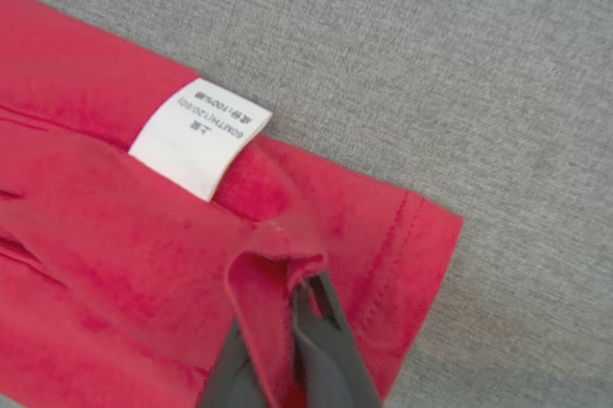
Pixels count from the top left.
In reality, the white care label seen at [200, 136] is 0.027m wide.
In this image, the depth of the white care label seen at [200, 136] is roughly 0.126m.
